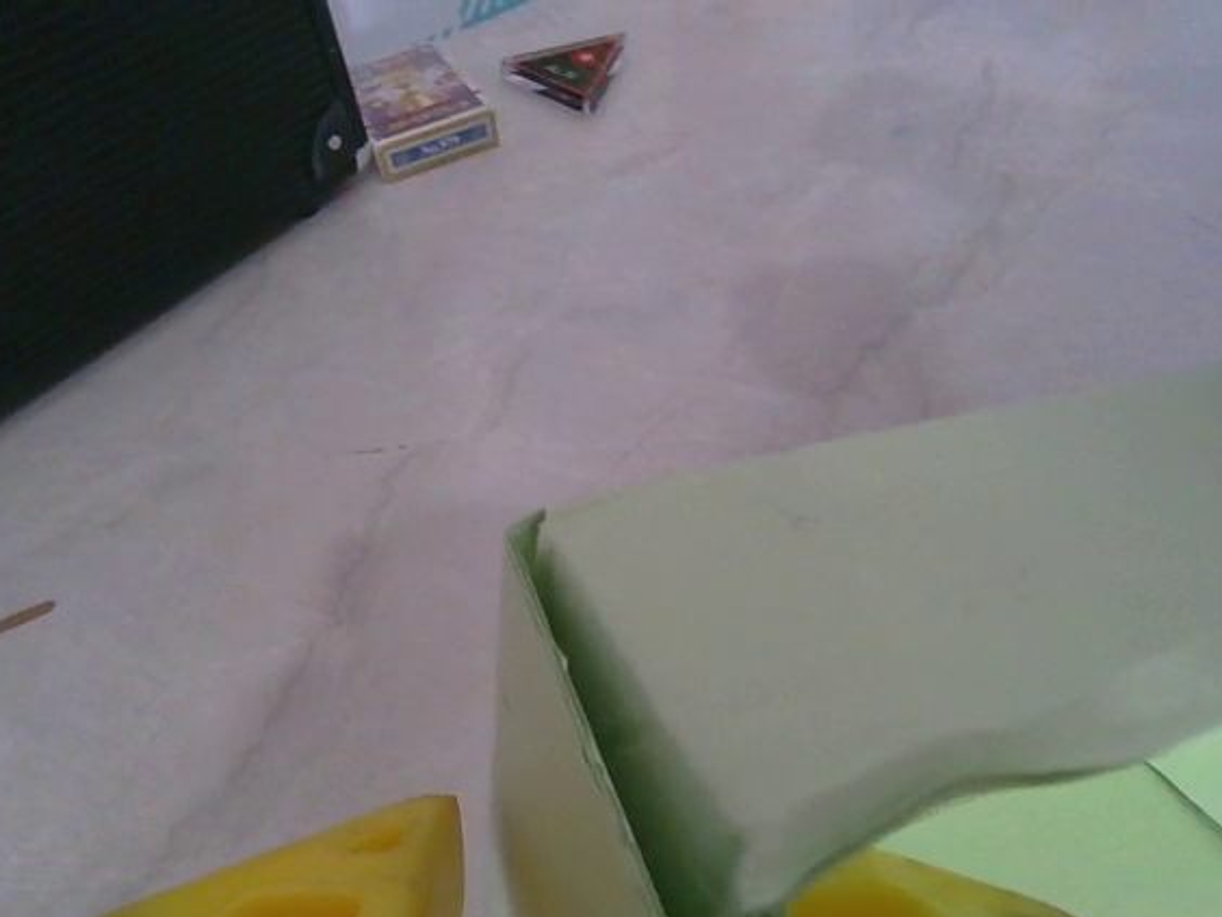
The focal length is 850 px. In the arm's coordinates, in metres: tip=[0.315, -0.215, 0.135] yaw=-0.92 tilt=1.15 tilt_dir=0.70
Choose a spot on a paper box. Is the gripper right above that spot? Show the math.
Paper box: at (1103, 510)
Where the gripper would land: (567, 845)
Gap right in the image ≈ 0.054 m
Gap up in the image ≈ 0.020 m
Image right, in the arm's axes = (cos(yaw), sin(yaw)) = (cos(-0.92), sin(-0.92)) = (0.606, -0.796)
Image up, in the arm's axes = (-sin(yaw), cos(yaw)) = (0.796, 0.606)
Move = gap right · image right + gap up · image up = 0.054 · (0.606, -0.796) + 0.020 · (0.796, 0.606) = (0.049, -0.031) m
Target = tip + move = (0.315, -0.215) + (0.049, -0.031) = (0.364, -0.246) m
Length of the move = √(0.049² + (-0.031)²) = 0.058 m
Lined up (within 0.02 m)? 0.058 ≥ 0.02, so no
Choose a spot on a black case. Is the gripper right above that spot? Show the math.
Black case: at (87, 157)
Where the gripper would land: (567, 845)
Gap right in the image ≈ -0.169 m
Gap up in the image ≈ 0.255 m
Image right, in the arm's axes = (cos(yaw), sin(yaw)) = (cos(-0.92), sin(-0.92)) = (0.606, -0.796)
Image up, in the arm's axes = (-sin(yaw), cos(yaw)) = (0.796, 0.606)
Move = gap right · image right + gap up · image up = -0.169 · (0.606, -0.796) + 0.255 · (0.796, 0.606) = (0.101, 0.289) m
Target = tip + move = (0.315, -0.215) + (0.101, 0.289) = (0.416, 0.074) m
Length of the move = √(0.101² + 0.289²) = 0.306 m
Lined up (within 0.02 m)? 0.306 ≥ 0.02, so no
